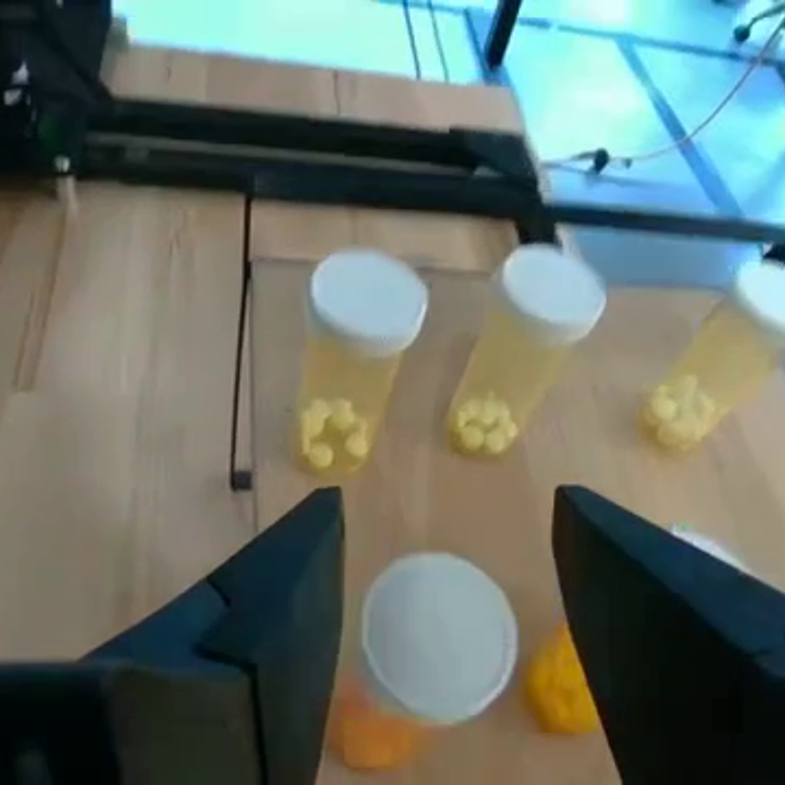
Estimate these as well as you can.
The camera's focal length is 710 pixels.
Prompt: How big a vertical shift, in the gripper's own frame, aims the gripper at the orange-yellow medicine bottle seen at column 367, row 293? Report lengths in centimetres. Digits only. Positive means up.
Response: +2.2

Prompt: the move, not forward, that aims the claw at the white cap seen at column 550, row 286? Report lengths in centimetres. Digits only. Positive means right and up.
Response: (+2.7, +2.0)

Prompt: What's the range from the camera to the orange-yellow medicine bottle seen at column 367, row 293? Report lengths in centimetres. Digits only.
Response: 15.4

Prompt: Tell me whether the orange-yellow medicine bottle seen at column 367, row 293 is left or right of the end effector.
Response: left

Prompt: How far in the gripper's pointing direction does the white cap seen at column 550, row 286 lie beyond the fingertips? Report lengths in centimetres. Digits only.
Response: 7.2

